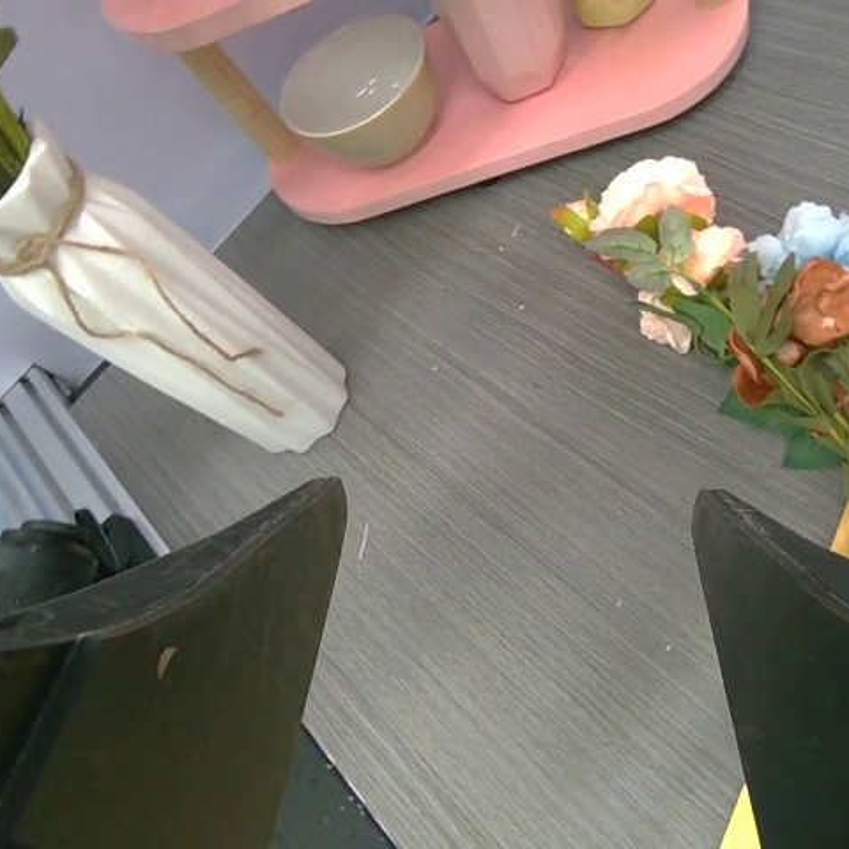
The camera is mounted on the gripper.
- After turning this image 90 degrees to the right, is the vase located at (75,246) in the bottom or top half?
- Top.
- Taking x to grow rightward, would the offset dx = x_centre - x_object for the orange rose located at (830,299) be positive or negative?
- Negative.
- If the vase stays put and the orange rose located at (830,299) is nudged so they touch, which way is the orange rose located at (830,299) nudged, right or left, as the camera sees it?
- Left.
